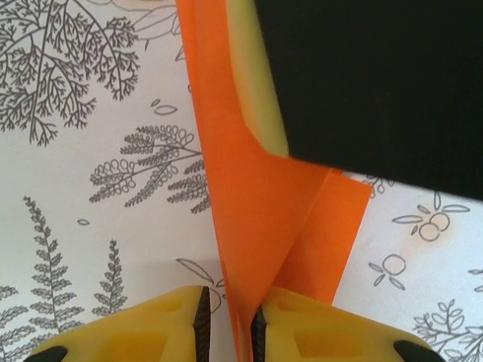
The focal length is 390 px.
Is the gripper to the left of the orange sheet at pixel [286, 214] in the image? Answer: yes
